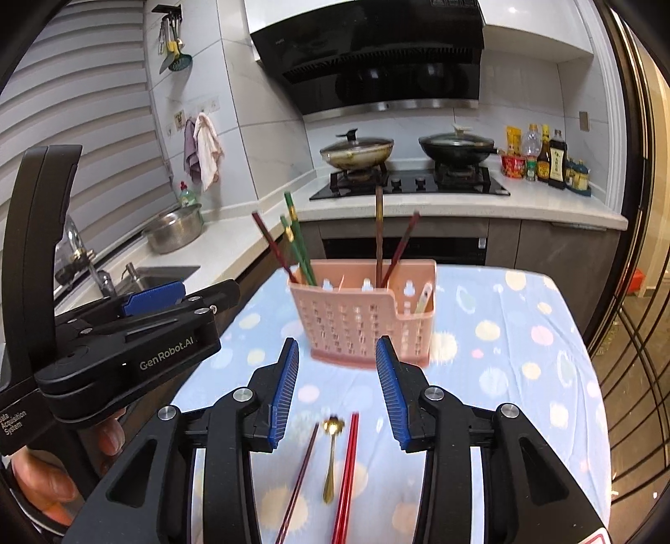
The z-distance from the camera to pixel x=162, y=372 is 0.080 m.
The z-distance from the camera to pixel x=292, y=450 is 0.274 m.
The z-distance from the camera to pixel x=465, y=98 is 0.859 m.
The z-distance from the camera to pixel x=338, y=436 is 0.285 m.
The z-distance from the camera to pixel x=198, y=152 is 0.798 m.
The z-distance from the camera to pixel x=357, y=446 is 0.269 m.
